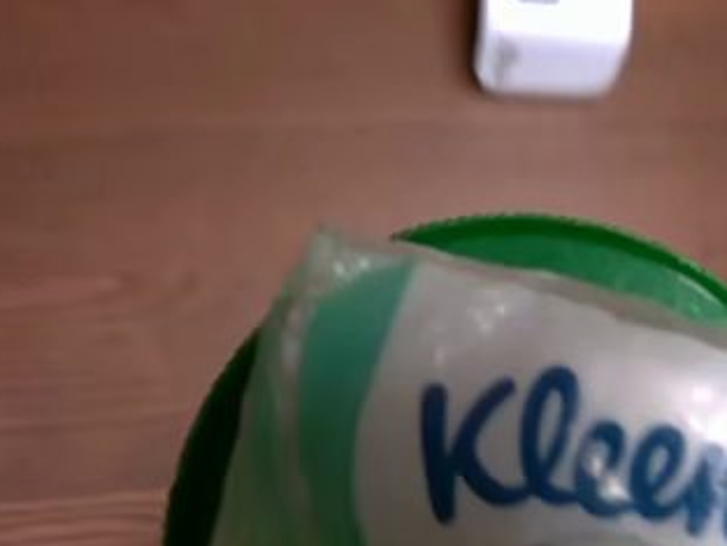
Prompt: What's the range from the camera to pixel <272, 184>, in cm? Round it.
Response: Around 48 centimetres.

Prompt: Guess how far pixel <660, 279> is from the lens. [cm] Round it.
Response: Maybe 8 centimetres.

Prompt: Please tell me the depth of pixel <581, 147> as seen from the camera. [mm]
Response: The camera is 484 millimetres from pixel <581, 147>.

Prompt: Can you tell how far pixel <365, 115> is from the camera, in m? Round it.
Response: Roughly 0.49 metres.

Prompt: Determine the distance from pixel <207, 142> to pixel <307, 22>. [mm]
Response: Close to 103 millimetres.

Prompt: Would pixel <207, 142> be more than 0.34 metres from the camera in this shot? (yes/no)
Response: Yes.

